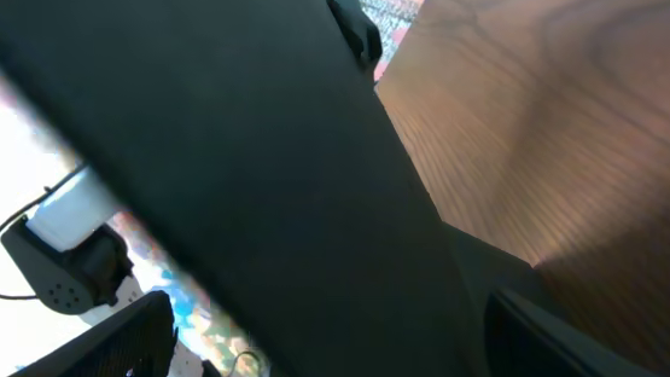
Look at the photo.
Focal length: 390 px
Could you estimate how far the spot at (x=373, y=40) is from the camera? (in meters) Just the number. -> 0.209
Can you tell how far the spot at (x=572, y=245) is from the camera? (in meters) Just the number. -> 0.262
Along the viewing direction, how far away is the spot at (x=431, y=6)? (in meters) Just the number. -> 0.789
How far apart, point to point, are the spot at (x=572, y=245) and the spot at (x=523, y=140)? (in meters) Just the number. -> 0.121
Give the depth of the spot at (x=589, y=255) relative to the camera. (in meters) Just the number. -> 0.248
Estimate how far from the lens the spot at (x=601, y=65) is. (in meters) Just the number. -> 0.303
